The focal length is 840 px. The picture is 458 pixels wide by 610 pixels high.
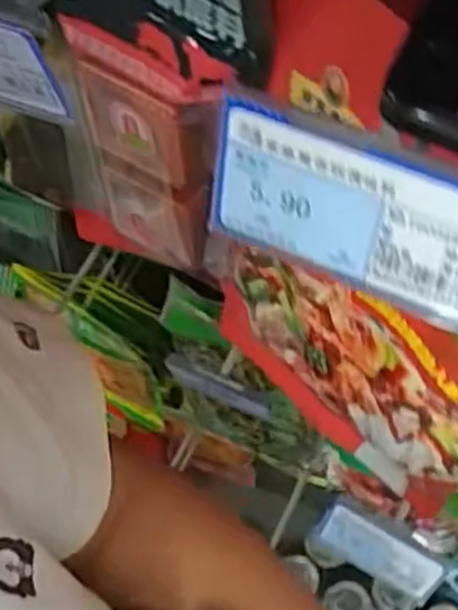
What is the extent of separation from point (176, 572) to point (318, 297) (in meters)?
0.140

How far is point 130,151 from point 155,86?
0.191 feet

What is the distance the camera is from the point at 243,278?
1.446 feet

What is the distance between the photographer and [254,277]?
42.9cm

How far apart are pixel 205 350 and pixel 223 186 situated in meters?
0.467

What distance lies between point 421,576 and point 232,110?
0.403 meters

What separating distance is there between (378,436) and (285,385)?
7.1cm

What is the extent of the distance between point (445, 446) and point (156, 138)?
0.651ft

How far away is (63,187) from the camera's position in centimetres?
71.9

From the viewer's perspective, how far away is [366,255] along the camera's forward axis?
0.216 metres

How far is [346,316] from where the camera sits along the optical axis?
0.371 metres

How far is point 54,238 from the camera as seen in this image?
0.856 meters

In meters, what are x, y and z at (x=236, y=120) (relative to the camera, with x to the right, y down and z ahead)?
(0.002, -0.046, 0.211)

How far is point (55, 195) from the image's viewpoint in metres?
0.731

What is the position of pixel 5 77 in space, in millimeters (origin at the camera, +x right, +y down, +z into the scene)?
(-65, -66, 253)

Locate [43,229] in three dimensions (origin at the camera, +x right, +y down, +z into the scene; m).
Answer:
(-0.185, -0.075, 0.852)

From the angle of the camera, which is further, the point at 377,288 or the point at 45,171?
the point at 45,171

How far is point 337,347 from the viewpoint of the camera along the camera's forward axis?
1.272 feet

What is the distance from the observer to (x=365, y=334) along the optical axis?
14.48 inches
